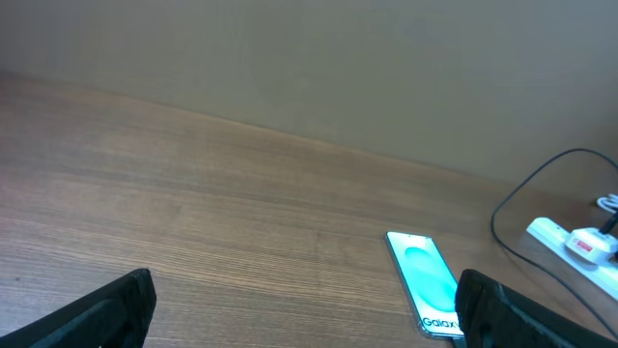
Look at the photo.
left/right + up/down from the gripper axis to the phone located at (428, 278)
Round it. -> 14 cm to the right; 19 cm down
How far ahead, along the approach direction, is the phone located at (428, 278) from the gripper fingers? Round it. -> About 20 cm
